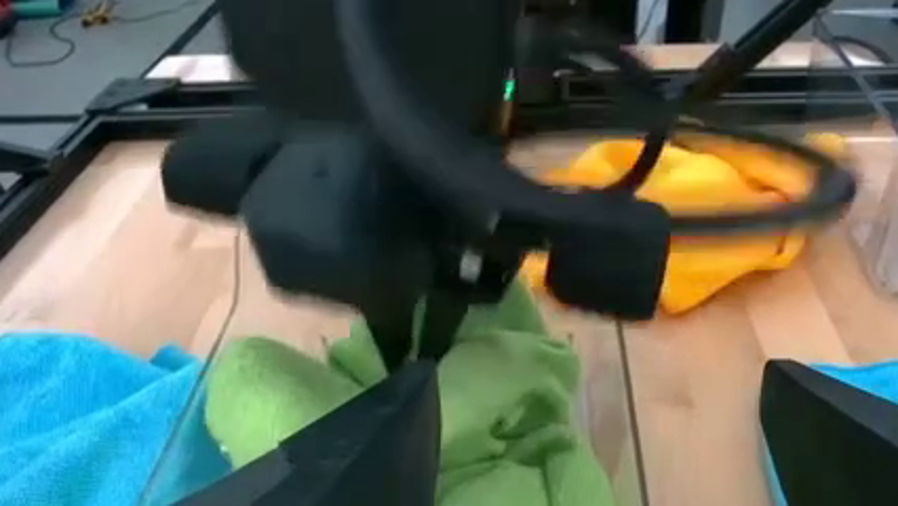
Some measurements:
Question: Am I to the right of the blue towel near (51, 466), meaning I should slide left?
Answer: Yes

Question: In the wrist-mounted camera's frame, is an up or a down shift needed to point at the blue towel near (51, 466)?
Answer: Needs to go down.

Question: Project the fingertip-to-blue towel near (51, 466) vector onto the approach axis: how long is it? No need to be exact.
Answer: Something like 0.13 metres.

